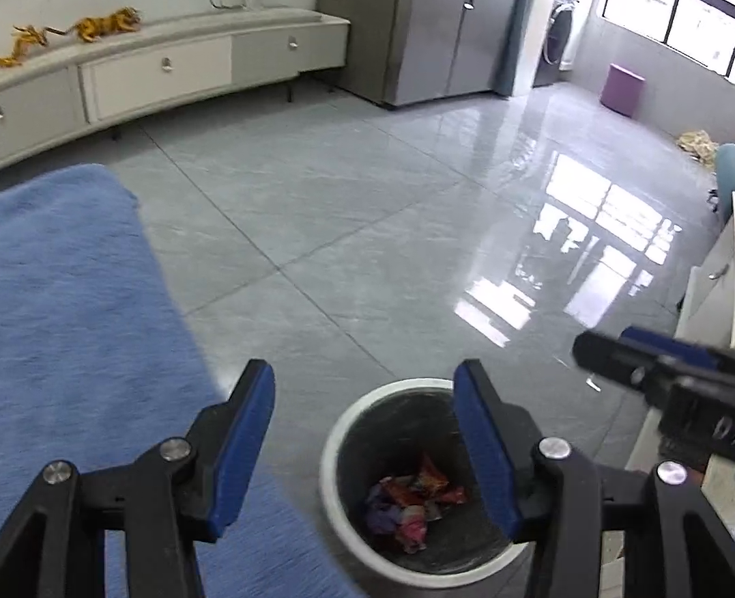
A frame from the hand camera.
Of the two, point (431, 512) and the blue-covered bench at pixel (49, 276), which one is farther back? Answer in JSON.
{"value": "point (431, 512)"}
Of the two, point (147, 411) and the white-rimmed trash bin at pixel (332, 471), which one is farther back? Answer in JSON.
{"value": "white-rimmed trash bin at pixel (332, 471)"}
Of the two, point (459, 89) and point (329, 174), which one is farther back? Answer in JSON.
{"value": "point (459, 89)"}
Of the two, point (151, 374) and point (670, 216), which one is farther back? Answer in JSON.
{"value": "point (670, 216)"}
